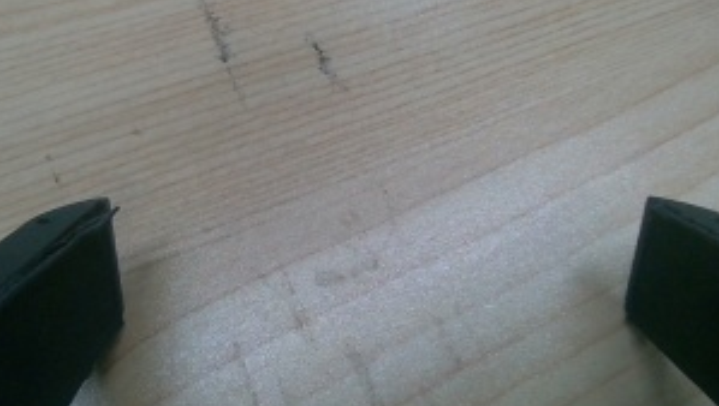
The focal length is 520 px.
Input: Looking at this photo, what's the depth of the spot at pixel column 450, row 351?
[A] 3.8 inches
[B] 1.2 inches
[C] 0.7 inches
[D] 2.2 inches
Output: A
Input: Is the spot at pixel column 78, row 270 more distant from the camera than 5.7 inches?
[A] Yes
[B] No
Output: B
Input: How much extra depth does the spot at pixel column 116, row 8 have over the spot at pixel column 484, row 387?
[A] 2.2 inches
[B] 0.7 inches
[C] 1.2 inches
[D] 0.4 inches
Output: C
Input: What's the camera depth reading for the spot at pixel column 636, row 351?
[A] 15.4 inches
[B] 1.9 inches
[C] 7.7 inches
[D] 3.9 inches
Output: D
